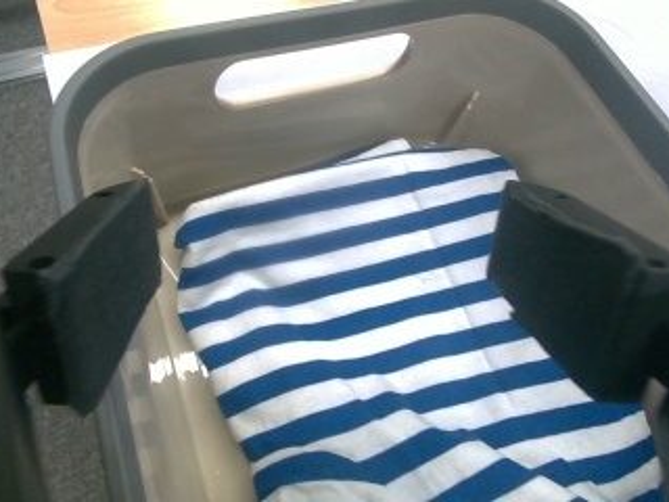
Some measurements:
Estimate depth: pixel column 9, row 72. approx. 1.042 m
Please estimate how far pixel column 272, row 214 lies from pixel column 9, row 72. approx. 1.226 m
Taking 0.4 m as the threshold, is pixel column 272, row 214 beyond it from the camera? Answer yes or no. no
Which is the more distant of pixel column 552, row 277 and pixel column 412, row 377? pixel column 412, row 377
